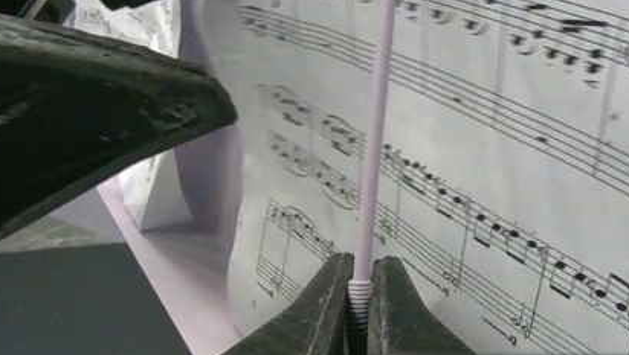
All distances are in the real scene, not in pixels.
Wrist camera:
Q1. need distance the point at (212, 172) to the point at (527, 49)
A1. about 6.5 inches

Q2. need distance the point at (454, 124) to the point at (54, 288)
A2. about 31.9 inches

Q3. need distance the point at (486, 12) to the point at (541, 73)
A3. about 0.7 inches

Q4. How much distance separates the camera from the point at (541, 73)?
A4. about 4.7 inches

